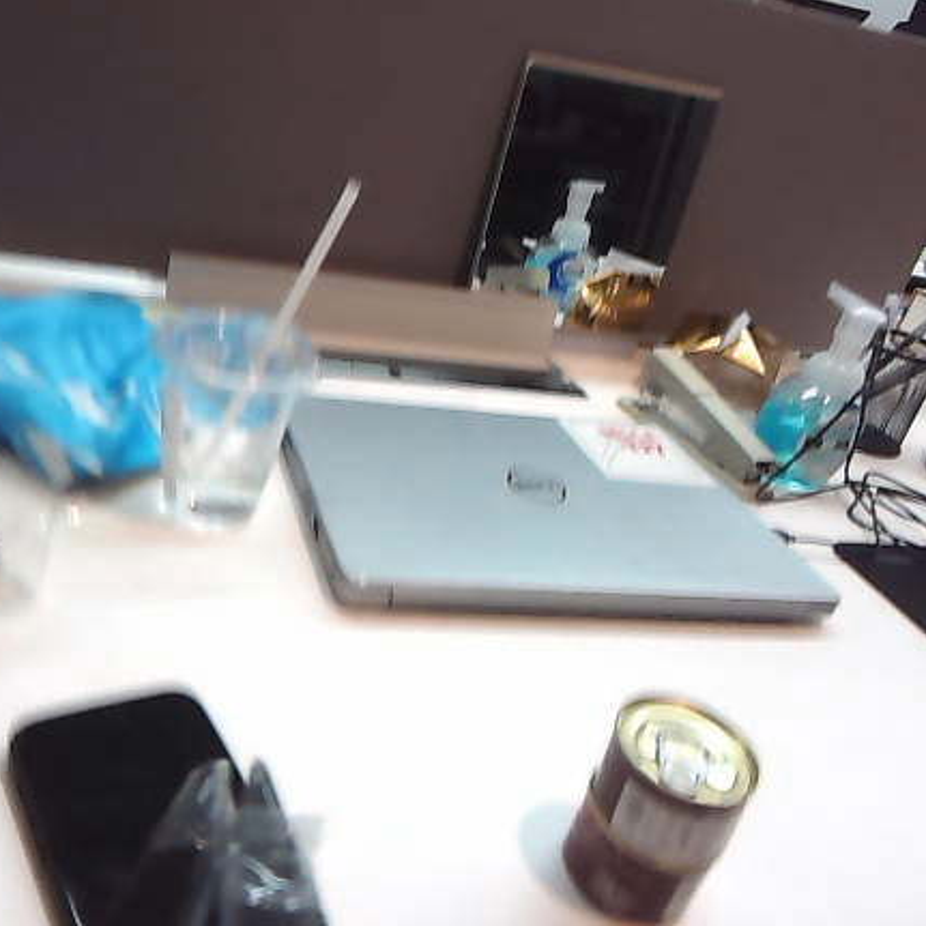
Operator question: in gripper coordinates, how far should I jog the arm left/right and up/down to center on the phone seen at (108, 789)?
It's 7.7 centimetres left and 22.9 centimetres down.
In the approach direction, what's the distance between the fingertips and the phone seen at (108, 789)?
Around 19.3 centimetres to go.
